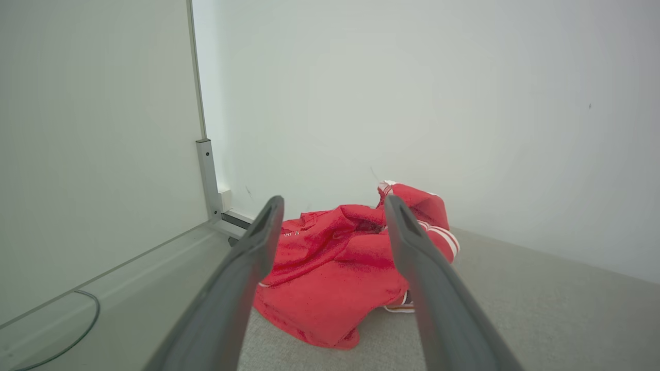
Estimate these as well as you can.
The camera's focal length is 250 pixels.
does the pale floor @ <129, 288> exceed 100 cm in distance from the camera no
Any garment in view? yes
Guess how far the grey metal post is from the lens. [cm] approximately 88.9 cm
how far away is the point at <263, 299> from the camera in this shot
[cm] approximately 27.8 cm
